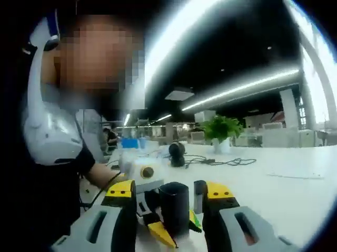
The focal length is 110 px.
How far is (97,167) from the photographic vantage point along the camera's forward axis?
1.125 feet

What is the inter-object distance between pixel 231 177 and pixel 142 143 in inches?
50.40

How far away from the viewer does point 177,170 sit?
0.54 meters

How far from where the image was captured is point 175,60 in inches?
93.76

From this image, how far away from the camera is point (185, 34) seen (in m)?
1.54

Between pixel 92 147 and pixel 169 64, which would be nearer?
pixel 92 147

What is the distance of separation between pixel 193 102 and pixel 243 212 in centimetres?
506.1

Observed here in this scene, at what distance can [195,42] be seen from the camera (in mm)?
1747

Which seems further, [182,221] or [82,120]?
[82,120]

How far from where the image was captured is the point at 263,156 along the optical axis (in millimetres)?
552

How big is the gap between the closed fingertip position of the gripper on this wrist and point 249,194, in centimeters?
25.8

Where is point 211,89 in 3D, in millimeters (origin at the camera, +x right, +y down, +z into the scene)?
(1446, -1522, 3845)

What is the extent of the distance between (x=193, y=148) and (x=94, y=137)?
53.87 inches

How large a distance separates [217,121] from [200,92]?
3629mm

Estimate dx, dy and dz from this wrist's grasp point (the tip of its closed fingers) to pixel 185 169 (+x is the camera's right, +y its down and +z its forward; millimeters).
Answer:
(50, 151, 415)

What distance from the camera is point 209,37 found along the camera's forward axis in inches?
62.27

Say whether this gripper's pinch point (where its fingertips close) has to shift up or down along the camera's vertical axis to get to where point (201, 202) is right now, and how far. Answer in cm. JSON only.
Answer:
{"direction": "down", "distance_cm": 10.2}

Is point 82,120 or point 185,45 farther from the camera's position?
point 82,120

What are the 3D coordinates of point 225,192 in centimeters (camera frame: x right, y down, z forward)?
(4.4, 5.3, 7.6)

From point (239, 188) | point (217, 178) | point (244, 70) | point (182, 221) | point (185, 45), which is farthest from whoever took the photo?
point (244, 70)

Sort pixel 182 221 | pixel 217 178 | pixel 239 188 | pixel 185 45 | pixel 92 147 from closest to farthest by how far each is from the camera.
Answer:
pixel 182 221
pixel 239 188
pixel 217 178
pixel 92 147
pixel 185 45

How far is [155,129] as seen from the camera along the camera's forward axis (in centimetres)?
572.0

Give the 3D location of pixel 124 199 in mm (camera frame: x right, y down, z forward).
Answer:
(-35, 50, 62)

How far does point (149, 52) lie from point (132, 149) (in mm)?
2027

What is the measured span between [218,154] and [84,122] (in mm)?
3675

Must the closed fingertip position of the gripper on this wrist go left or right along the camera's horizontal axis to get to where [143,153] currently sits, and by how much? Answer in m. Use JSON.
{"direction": "left", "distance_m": 0.316}

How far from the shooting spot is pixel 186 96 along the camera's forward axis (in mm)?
4253
